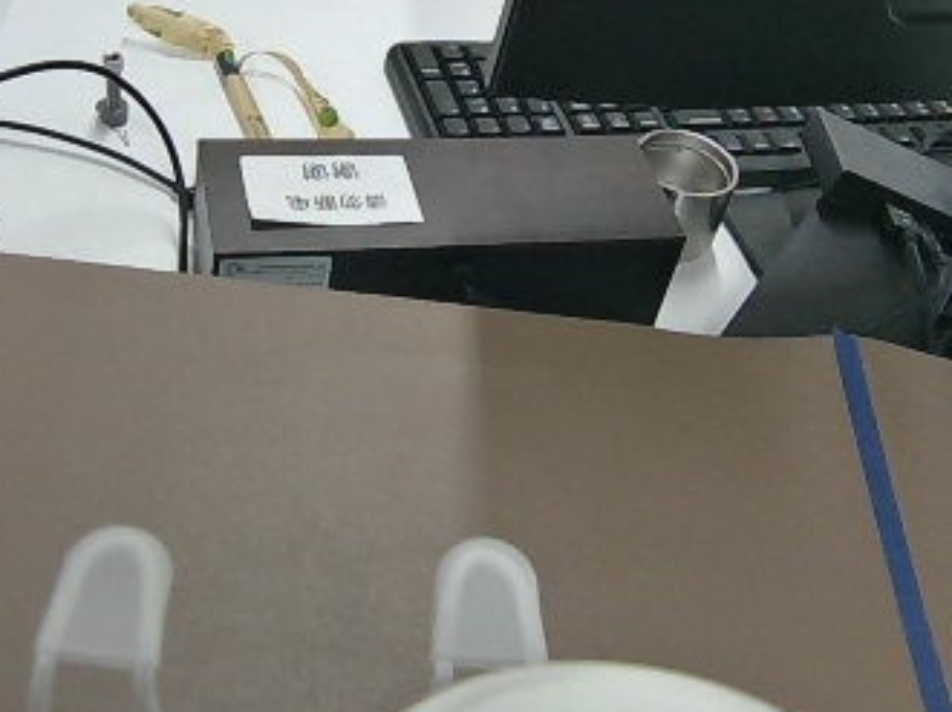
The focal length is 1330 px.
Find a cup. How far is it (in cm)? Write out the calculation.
Location: (688, 162)
Edge pixels: (679, 131), (715, 228)
Size in pixels = √((715 − 679)² + (228 − 131)²) = 103 px
Actual size ≈ 5.8 cm
Depth = focal length × actual size / size in pixels = 1330 × 5.8 / 103 = 74.9 cm
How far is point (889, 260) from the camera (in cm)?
69.8
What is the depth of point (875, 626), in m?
0.45
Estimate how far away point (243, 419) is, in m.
0.47
